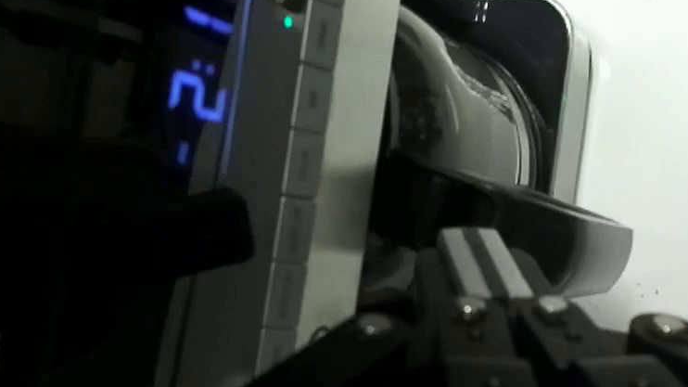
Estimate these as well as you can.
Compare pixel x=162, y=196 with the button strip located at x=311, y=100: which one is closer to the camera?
pixel x=162, y=196
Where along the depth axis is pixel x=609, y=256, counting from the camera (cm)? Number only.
26.5
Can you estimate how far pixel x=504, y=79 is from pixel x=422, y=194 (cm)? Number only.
15.9
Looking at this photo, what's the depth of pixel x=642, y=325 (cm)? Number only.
12.4
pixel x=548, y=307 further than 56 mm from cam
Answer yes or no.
Yes
